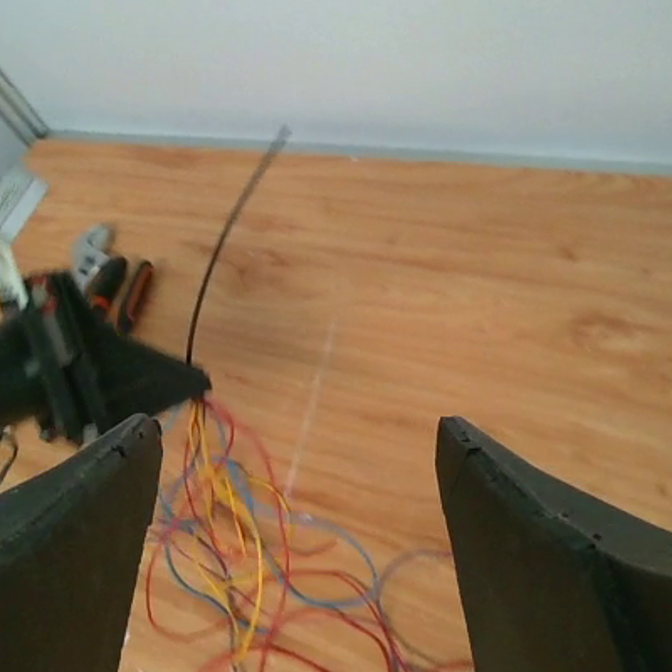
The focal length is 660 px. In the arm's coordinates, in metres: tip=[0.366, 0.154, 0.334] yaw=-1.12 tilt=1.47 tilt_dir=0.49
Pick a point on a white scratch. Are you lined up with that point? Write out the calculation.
White scratch: at (330, 340)
Going straight down, the gripper lands at: (459, 652)
Error right in the picture ~ -0.076 m
Error up in the picture ~ 0.245 m
Picture right, in the arm's axes = (cos(yaw), sin(yaw)) = (cos(-1.12), sin(-1.12)) = (0.436, -0.900)
Picture up, in the arm's axes = (-sin(yaw), cos(yaw)) = (0.900, 0.436)
Move = error right * picture right + error up * picture up = -0.076 * (0.436, -0.900) + 0.245 * (0.900, 0.436) = (0.187, 0.175) m
New position = tip + move = (0.366, 0.154) + (0.187, 0.175) = (0.553, 0.329) m
Length of the move = sqrt(0.187**2 + 0.175**2) = 0.256 m
Lined up (within 0.02 m)? 0.256 >= 0.02, so no
